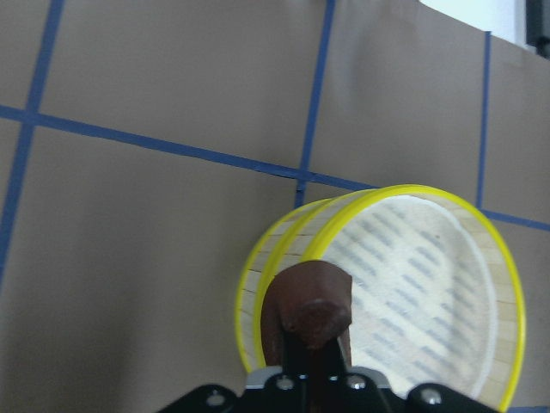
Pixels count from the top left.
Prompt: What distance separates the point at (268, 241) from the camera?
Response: Approximately 359 mm

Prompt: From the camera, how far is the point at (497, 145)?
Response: Approximately 511 mm

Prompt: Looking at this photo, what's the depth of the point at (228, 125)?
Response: Approximately 378 mm

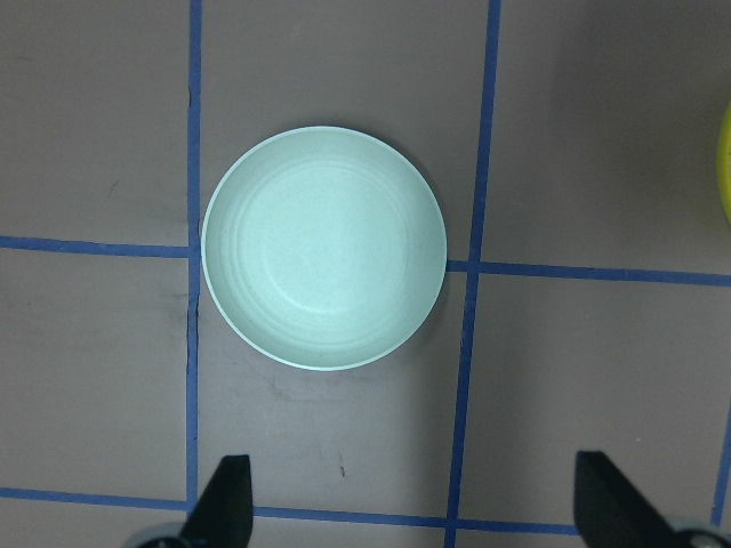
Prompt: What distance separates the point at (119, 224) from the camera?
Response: Approximately 456 mm

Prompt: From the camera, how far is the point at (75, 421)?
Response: Approximately 484 mm

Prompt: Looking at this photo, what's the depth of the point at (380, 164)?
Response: Approximately 432 mm

